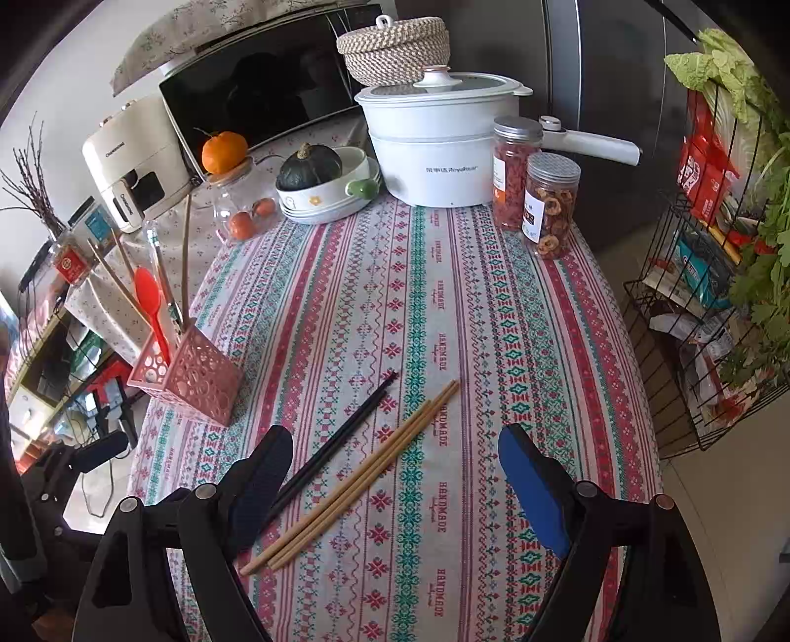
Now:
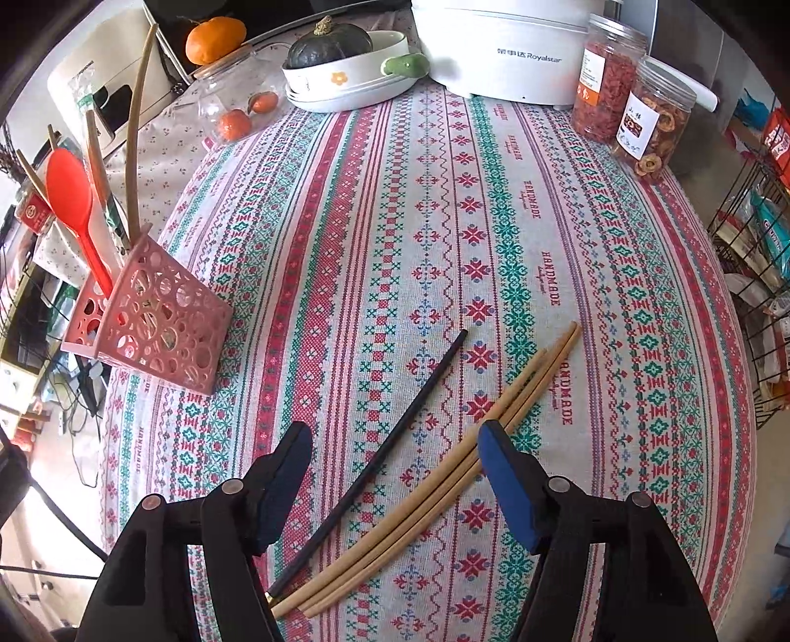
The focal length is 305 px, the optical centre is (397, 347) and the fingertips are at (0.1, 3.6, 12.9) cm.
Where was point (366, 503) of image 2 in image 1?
[315, 491]
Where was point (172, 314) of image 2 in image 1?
[206, 373]
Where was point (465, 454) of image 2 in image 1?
[374, 460]
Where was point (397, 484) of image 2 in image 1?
[334, 479]
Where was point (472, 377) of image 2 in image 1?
[381, 416]
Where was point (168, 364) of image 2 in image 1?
[203, 403]
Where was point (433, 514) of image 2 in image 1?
[353, 497]
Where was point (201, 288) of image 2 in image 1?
[223, 358]
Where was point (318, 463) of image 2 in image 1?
[292, 465]
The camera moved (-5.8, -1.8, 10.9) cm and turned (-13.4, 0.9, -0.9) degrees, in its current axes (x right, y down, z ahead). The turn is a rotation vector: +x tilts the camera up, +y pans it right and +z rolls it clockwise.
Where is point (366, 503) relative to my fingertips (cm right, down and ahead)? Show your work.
Match in image 1: (315, 491)
Lens distortion: too large to triangulate
Depth by eye ≈ 14.5 cm
Right of the camera ≈ -1.6 cm
Down from the camera ≈ 8.2 cm
Offset = (right, down, depth) - fingertips = (-1.6, 8.2, 14.5) - (0.1, 3.6, 12.9) = (-1.7, 4.6, 1.6) cm
If I closed now, would that point be between the fingertips? no
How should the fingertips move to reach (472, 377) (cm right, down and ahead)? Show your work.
Match in image 1: (381, 416)
Lens distortion: small
With the camera's turn undone = (381, 416) rotated by (13.4, -0.9, 0.9) degrees = (376, 343)
Parallax in x = 376 - 472 = -96 px
Pixels from centre = 376 - 397 = -21 px
Depth = (focal length × move right - pixels from centre × move ahead) / parallax = (305 × (-5.8) - (-21) × 10.9) / (-96) = (-1769 - (-228.9)) / (-96) = -1540.1 / (-96) = 16.0 cm
Right of the camera = (x - centre x) × depth / focal length = (472 - 397) × 16.0 / 305 = 3.9 cm
Down from the camera = (y - centre y) × depth / focal length = (377 - 347) × 16.0 / 305 = 1.6 cm
Offset = (right, down, depth) - fingertips = (3.9, 1.6, 16.0) - (0.1, 3.6, 12.9) = (3.8, -2.0, 3.1) cm
If I closed now, would that point be between the fingertips? no
